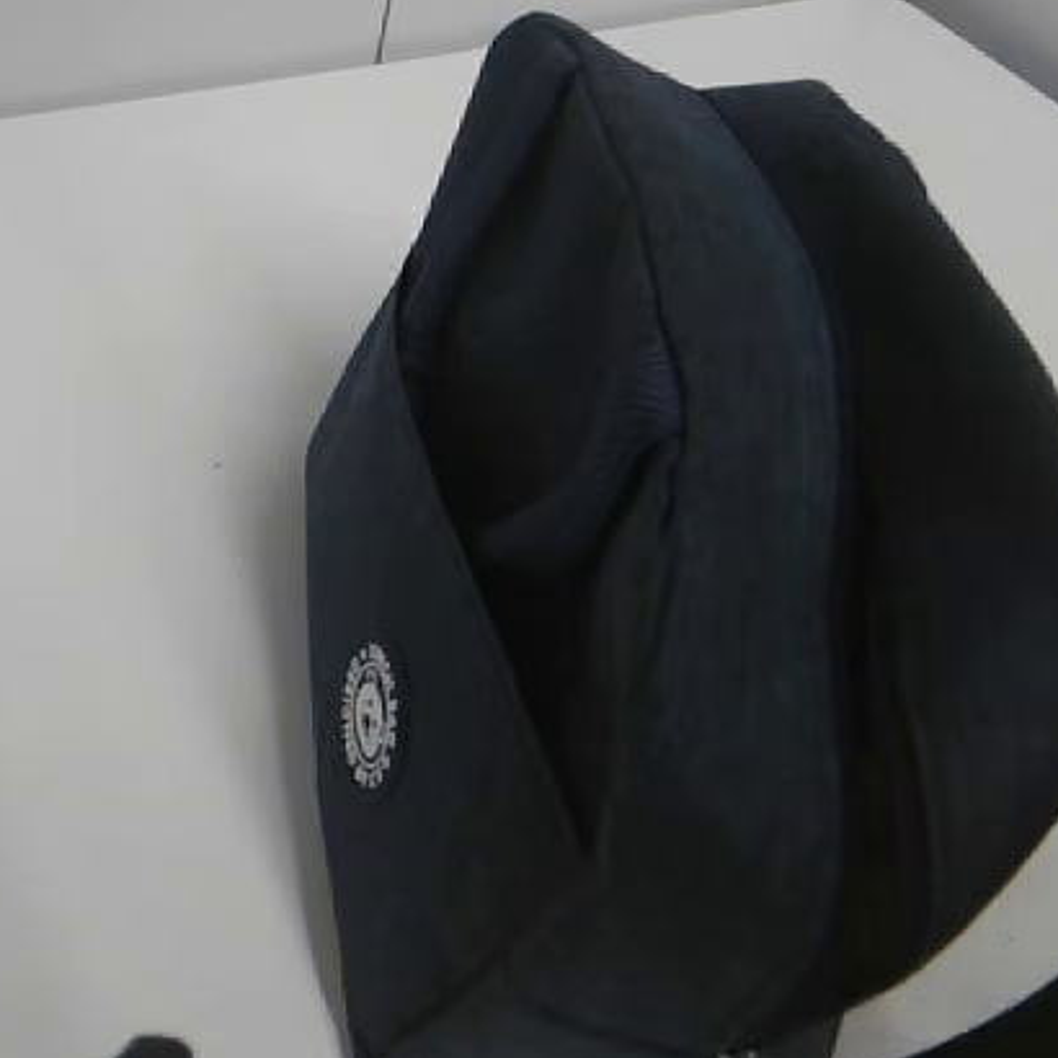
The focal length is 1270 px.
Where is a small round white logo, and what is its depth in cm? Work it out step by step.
Pixel: (370, 716)
Opposite edges: (370, 643), (370, 788)
Size in pixels = 788 - 643 = 145 px
Physical size ≈ 3.7 cm
Distance from the camera = focal length × physical size / size in pixels = 1270 × 3.7 / 145 = 32.4 cm
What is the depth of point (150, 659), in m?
0.391
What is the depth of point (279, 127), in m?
0.596
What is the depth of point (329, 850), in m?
0.350
